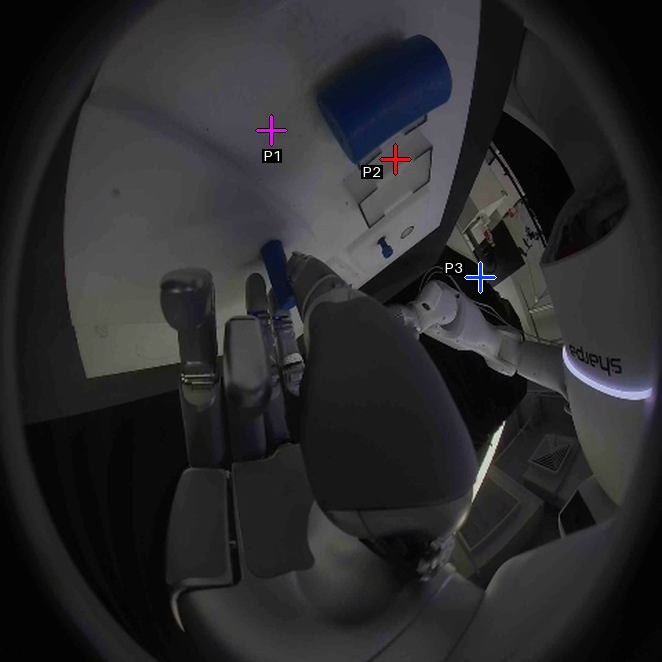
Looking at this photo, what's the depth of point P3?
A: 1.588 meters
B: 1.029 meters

B

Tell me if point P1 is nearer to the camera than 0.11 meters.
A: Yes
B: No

A

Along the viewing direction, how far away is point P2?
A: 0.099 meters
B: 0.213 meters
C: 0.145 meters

A

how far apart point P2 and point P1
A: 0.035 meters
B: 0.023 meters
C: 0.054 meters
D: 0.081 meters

D

